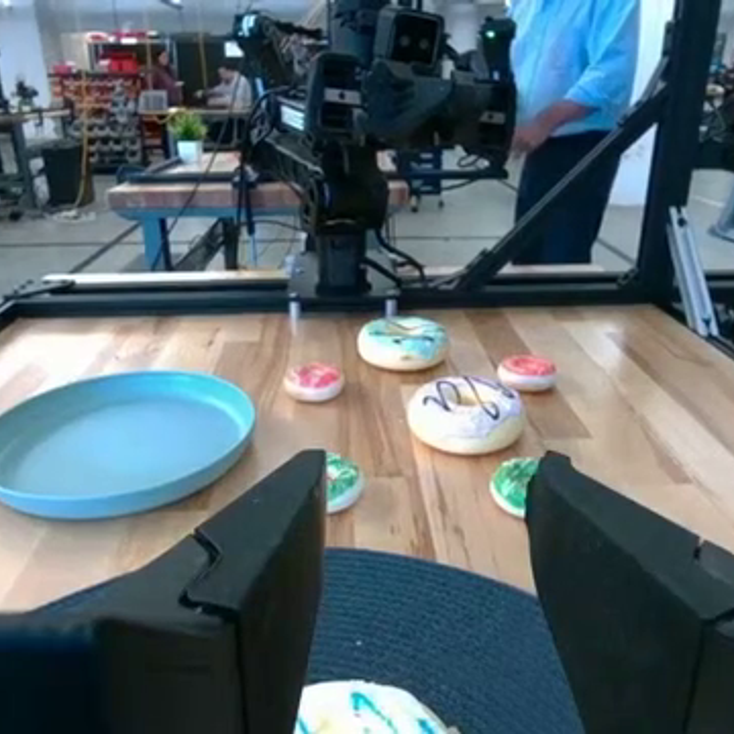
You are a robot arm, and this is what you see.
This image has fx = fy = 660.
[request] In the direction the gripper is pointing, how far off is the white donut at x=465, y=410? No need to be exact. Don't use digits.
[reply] Thirty-three centimetres.
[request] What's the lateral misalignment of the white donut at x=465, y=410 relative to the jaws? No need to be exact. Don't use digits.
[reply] Right by five centimetres.
